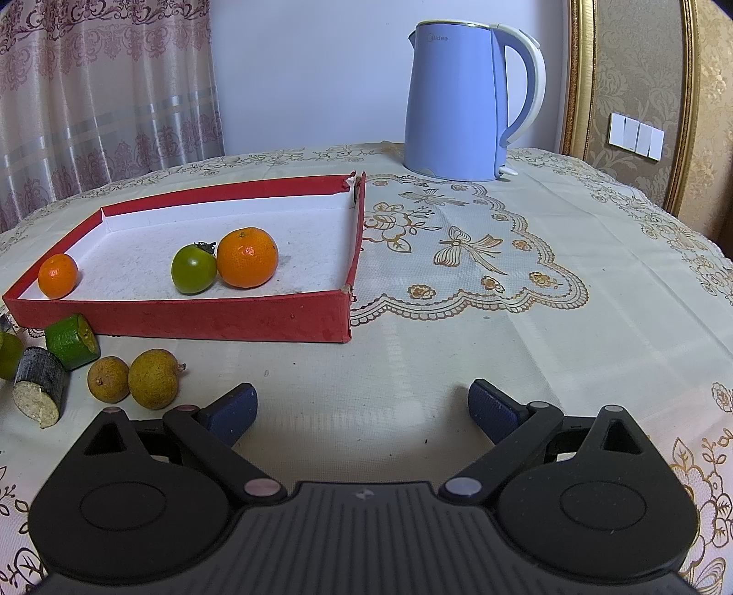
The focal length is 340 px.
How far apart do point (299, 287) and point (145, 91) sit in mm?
1144

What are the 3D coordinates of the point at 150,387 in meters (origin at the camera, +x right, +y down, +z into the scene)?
(-0.098, 0.038, 0.132)

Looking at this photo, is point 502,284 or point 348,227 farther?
point 348,227

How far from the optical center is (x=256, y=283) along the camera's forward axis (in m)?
0.216

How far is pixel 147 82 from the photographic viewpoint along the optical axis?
31.24 inches

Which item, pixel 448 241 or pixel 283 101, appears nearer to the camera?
pixel 448 241

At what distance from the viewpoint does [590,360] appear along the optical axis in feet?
0.537

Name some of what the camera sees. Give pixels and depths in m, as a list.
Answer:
- tray (206,316): 0.165 m
- longans (137,377): 0.132 m
- blue kettle (462,98): 0.360 m

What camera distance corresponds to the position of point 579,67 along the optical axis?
0.551 meters

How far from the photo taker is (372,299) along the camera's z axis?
21.2 centimetres

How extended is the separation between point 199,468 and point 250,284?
0.163m

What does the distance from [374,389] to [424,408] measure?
26mm

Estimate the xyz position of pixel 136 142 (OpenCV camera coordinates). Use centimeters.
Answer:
(-72.9, -52.1, 82.4)

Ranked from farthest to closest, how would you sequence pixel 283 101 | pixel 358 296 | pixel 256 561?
1. pixel 283 101
2. pixel 358 296
3. pixel 256 561

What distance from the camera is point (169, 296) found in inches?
8.48

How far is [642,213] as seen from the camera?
37.0 centimetres

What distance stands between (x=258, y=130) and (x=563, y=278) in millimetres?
1180

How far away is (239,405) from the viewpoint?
111mm
